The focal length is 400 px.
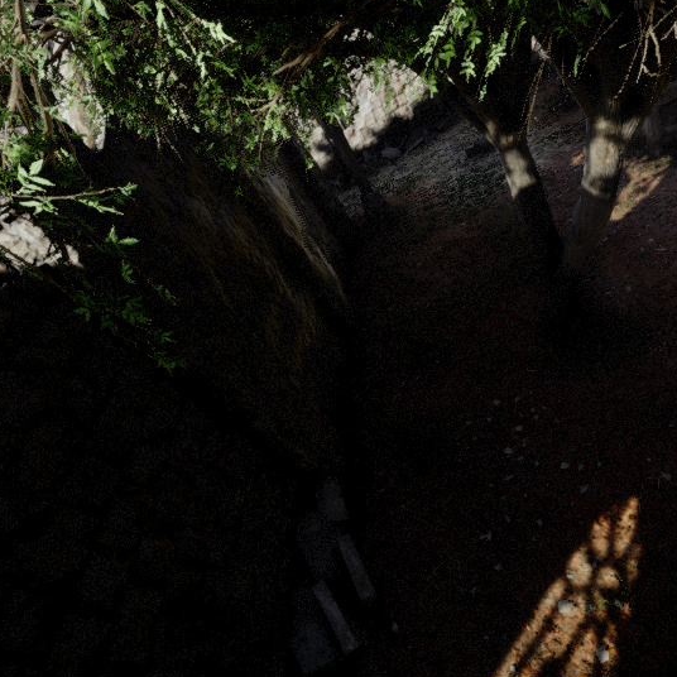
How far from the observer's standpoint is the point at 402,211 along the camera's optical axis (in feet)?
46.8

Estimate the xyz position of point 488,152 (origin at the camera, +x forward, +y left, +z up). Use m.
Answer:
(14.15, -5.16, 6.45)

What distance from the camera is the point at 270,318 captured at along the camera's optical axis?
7149 millimetres

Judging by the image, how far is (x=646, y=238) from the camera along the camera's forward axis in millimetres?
7811

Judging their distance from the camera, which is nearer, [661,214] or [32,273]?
[32,273]

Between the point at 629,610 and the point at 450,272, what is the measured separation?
7629 mm

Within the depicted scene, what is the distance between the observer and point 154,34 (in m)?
3.39

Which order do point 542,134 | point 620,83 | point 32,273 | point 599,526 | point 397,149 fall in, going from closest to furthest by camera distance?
1. point 32,273
2. point 620,83
3. point 599,526
4. point 542,134
5. point 397,149

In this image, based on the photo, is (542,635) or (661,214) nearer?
(542,635)

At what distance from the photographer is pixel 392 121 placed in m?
19.2

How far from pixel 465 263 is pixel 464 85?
5.97m

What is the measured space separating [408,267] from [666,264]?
5.88 meters

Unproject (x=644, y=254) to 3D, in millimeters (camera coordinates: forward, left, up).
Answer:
(7520, -5635, 1552)

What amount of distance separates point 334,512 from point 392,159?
17.2 m

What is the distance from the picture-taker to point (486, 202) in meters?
11.7

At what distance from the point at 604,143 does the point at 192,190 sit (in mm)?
5484

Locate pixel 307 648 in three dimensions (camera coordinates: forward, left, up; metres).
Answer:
(4.67, 0.37, -3.64)

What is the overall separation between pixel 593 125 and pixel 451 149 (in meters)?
12.9

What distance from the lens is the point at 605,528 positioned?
492 centimetres

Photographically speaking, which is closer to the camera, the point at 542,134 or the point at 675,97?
the point at 675,97

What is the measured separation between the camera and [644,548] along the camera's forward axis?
4.60 meters

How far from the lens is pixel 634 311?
683 centimetres

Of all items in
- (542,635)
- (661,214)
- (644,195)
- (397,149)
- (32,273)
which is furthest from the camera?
(397,149)
